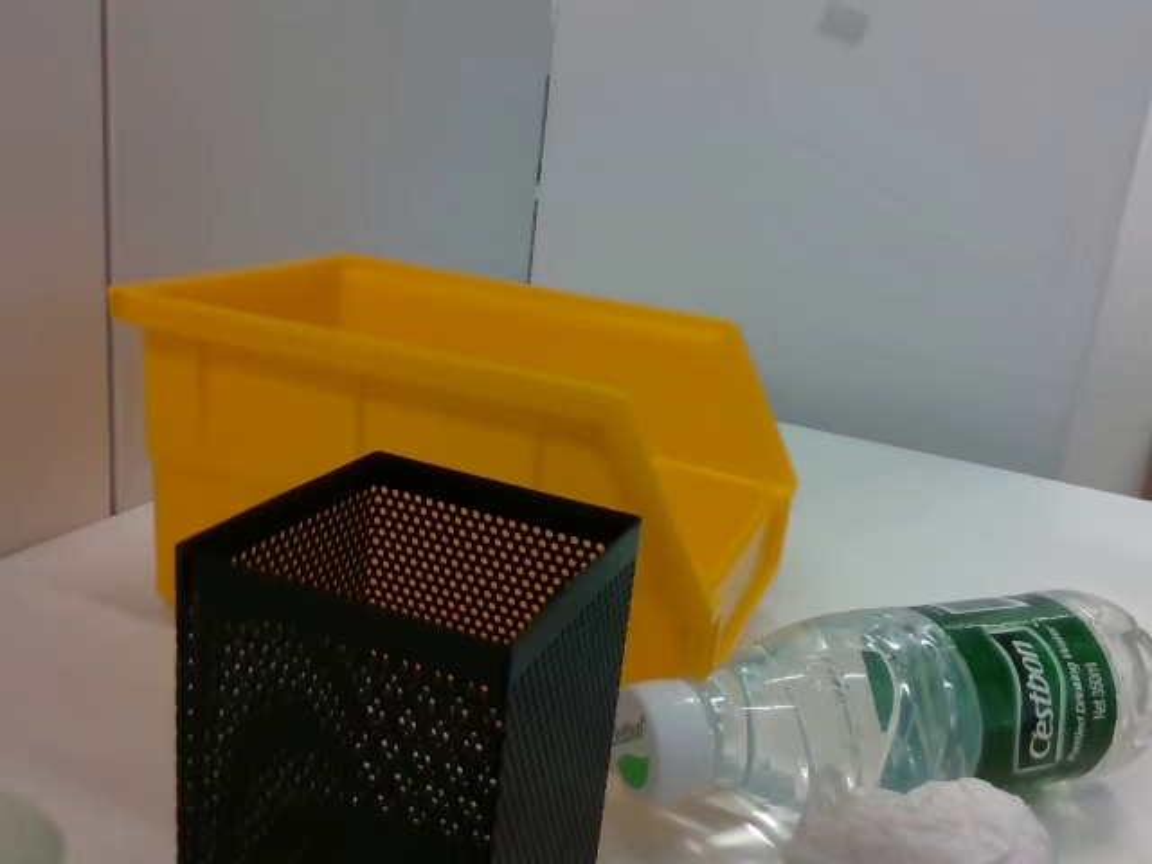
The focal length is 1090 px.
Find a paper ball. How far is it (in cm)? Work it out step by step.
Pixel: (927, 837)
Endpoints: (800, 818), (1037, 818)
Size in pixels = 1037 − 800 = 237 px
Physical size ≈ 6.5 cm
Distance = focal length × physical size ÷ size in pixels = 1090 × 6.5 ÷ 237 = 29.9 cm
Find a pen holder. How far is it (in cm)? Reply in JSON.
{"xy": [398, 684], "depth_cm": 20.0}
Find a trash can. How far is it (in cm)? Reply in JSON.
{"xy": [452, 434], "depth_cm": 36.0}
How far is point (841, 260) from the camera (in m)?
0.777
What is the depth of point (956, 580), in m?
0.524
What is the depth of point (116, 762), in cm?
32.8
